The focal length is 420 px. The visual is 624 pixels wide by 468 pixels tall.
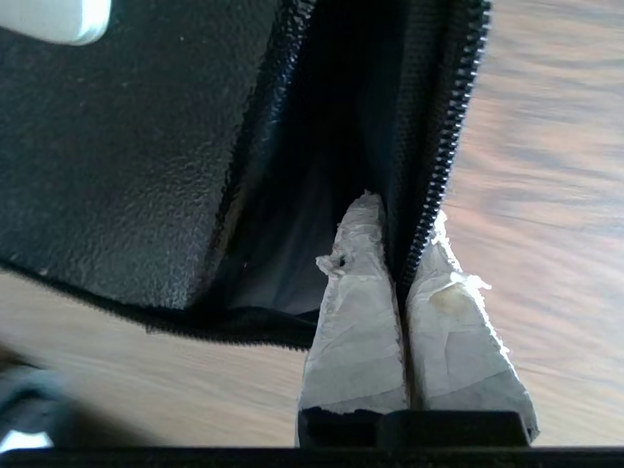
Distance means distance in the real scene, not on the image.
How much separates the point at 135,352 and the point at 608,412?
42.1 cm

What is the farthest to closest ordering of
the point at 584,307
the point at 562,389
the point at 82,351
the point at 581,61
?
the point at 82,351 → the point at 562,389 → the point at 584,307 → the point at 581,61

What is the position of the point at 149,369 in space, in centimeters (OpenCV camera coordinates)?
(-14.8, 12.4, 39.7)

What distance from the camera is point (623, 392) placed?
323 millimetres

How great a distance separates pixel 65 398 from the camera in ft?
1.48

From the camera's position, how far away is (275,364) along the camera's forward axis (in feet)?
1.20

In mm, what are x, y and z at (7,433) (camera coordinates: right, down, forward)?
(-254, 168, 375)

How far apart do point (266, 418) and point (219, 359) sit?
0.10 meters

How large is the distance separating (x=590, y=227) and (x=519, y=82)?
10.6 centimetres

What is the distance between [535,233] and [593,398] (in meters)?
0.19

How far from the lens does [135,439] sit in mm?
482

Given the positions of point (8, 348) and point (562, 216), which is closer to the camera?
point (562, 216)

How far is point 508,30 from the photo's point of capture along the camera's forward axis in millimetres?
189

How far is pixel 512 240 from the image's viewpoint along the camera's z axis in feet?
0.83

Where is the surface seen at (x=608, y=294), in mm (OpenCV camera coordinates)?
(204, 41, 266)

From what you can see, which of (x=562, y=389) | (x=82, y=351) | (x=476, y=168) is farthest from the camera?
(x=82, y=351)

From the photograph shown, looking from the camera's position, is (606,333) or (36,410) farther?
(36,410)

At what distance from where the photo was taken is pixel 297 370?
1.203ft

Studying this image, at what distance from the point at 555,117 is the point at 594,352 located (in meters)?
0.20

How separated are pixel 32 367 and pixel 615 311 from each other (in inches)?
19.85

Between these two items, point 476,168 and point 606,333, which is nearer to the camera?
point 476,168

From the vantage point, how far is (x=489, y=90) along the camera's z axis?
20.4 centimetres

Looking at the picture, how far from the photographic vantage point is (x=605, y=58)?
0.611ft
